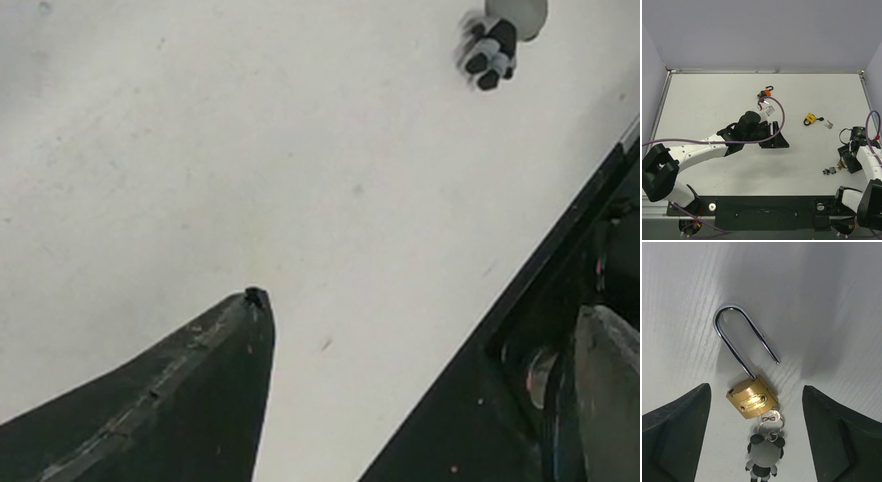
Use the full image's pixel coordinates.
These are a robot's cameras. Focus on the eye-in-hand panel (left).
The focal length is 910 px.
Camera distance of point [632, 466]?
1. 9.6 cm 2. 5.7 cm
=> 1
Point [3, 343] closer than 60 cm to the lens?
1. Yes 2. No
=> 1
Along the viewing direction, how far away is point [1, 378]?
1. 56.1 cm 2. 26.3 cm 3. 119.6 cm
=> 2
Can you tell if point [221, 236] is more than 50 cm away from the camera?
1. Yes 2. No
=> 2
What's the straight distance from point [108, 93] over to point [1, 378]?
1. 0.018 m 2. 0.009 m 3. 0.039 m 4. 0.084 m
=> 4
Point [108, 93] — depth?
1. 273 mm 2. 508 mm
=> 1
